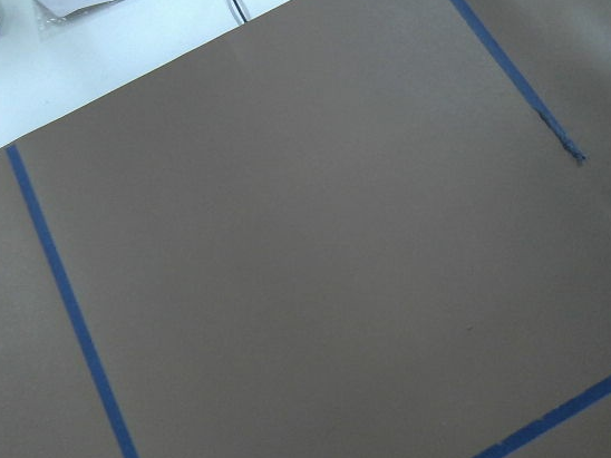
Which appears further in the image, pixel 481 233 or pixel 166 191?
pixel 166 191

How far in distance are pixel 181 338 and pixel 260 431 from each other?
92 millimetres

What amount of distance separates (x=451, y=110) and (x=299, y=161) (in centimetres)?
13.2

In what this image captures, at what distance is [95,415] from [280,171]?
0.235m

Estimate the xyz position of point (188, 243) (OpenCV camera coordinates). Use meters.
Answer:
(-0.093, 0.012, 0.415)

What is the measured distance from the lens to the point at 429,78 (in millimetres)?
441

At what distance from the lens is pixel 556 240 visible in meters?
0.394

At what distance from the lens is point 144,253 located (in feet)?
1.364

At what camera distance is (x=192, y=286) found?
405 millimetres

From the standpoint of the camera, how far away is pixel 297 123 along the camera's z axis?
438mm

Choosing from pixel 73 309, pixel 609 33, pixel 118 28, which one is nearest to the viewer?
pixel 73 309

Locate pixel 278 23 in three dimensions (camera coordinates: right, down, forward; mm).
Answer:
(-24, -183, 467)

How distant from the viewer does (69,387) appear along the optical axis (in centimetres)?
39.0

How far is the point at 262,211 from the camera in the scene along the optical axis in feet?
1.372

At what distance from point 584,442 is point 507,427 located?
0.052 meters

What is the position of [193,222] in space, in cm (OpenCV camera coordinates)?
(-9.1, -0.5, 42.0)

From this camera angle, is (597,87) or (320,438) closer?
(320,438)

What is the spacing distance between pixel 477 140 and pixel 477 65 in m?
0.070

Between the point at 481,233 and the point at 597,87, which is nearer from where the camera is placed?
the point at 481,233

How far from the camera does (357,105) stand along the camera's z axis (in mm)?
438

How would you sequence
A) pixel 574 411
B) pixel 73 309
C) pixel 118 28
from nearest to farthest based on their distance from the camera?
1. pixel 574 411
2. pixel 73 309
3. pixel 118 28

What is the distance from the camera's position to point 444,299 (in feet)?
1.274

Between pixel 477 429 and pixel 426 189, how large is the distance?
18.2 cm
